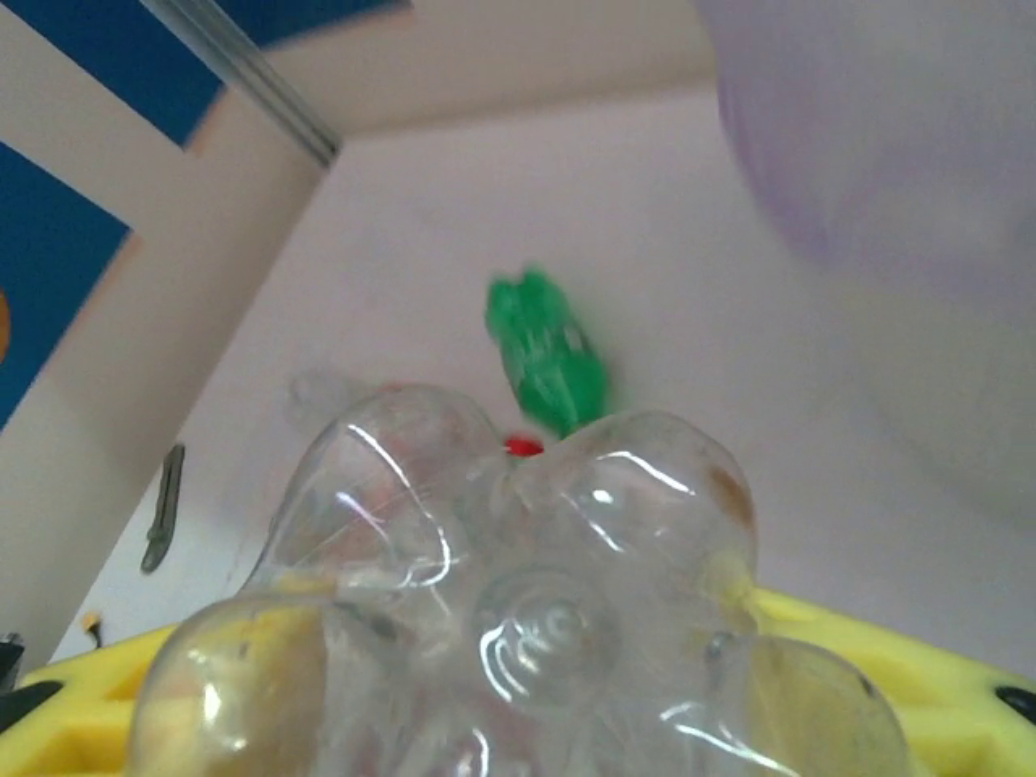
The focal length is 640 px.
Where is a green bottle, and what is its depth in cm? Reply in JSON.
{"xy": [547, 360], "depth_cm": 39.7}
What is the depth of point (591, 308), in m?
0.475
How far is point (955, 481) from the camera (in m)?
0.295
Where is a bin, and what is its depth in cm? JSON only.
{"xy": [907, 196], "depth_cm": 11.8}
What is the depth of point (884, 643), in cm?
7.2
